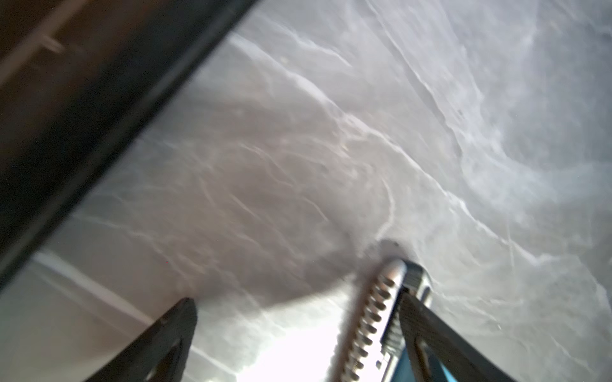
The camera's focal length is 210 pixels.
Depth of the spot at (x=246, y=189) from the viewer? 10.2 centimetres.
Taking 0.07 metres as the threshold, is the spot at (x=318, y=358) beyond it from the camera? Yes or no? Yes.
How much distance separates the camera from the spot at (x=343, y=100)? 11.1 centimetres.
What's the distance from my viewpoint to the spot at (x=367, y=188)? 11.4 centimetres.
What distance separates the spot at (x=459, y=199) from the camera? 12.6 centimetres.
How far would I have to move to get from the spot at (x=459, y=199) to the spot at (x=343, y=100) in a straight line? 8.9 centimetres.
